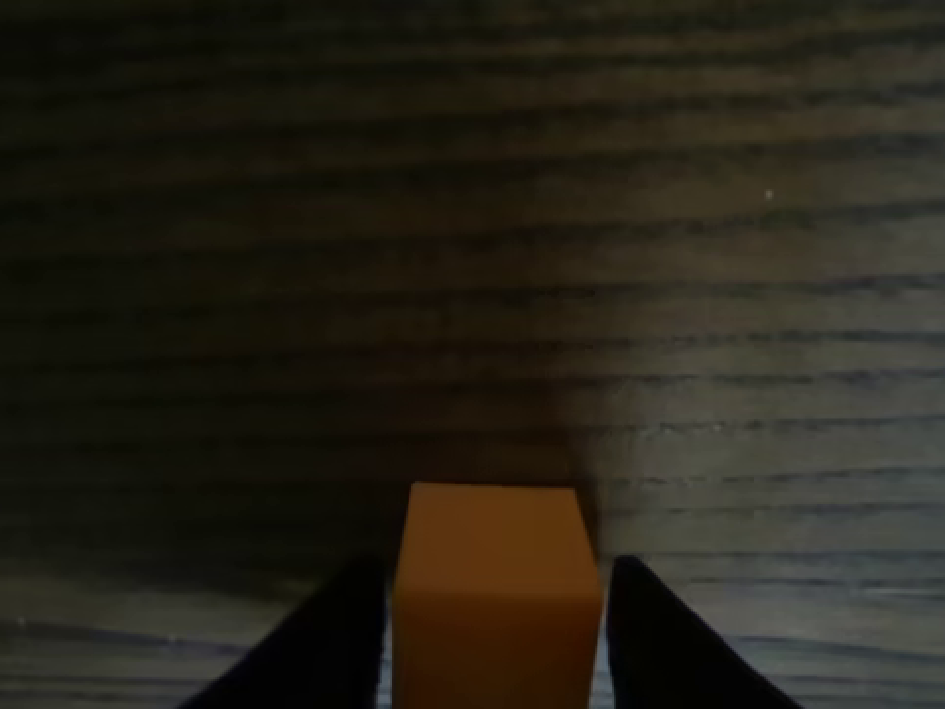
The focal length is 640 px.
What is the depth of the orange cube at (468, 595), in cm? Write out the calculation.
Actual size ~ 2.5 cm
Opposite edges: (394, 595), (601, 595)
Apparent size = 601 - 394 = 207 px
Depth = focal length * actual size / apparent size = 640 * 2.5 / 207 = 7.7 cm
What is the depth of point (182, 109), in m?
0.087
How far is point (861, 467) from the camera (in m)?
0.108
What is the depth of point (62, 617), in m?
0.111
